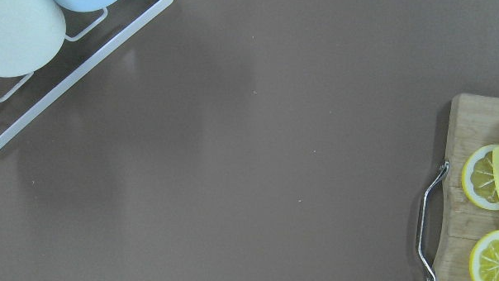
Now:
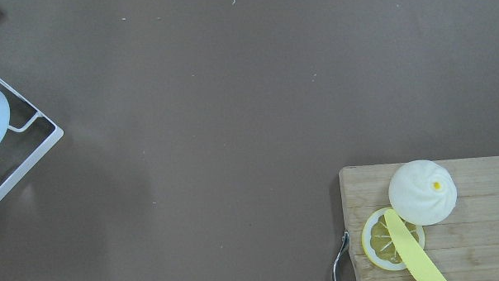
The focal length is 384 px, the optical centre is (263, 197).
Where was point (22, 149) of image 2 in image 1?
[129, 10]
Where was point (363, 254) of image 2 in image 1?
[459, 187]
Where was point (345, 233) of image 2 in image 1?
[446, 162]
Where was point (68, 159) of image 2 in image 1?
[174, 30]
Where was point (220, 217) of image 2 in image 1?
[319, 121]
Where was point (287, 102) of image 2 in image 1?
[414, 9]
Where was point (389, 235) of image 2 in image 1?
[492, 174]
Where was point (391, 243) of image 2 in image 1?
[492, 181]
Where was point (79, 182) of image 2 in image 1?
[183, 56]
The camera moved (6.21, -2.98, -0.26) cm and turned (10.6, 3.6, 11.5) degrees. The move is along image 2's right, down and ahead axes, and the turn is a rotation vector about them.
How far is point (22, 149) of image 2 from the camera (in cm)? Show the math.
In image 1: (129, 10)
Lens distortion: small
Without the rotation = (129, 10) rotated by (-10.6, -3.6, -11.5) degrees = (84, 118)
Shift in x = 84 − 22 = 62 px
Pixels from centre = 84 − 263 = -179 px
Depth = (focal length × move right − pixels from centre × move ahead) / shift = (384 × 6.21 − (-179) × (-0.26)) / 62 = (2384.64 − 46.54) / 62 = 2338.1 / 62 = 37.7 cm
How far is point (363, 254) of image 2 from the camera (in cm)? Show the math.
In image 1: (459, 187)
Lens distortion: small
Without the rotation = (459, 187) rotated by (-10.6, -3.6, -11.5) degrees = (431, 222)
Shift in x = 431 − 363 = 68 px
Pixels from centre = 431 − 263 = 168 px
Depth = (focal length × move right − pixels from centre × move ahead) / shift = (384 × 6.21 − 168 × (-0.26)) / 68 = (2384.64 − (-43.68)) / 68 = 2428.32 / 68 = 35.7 cm
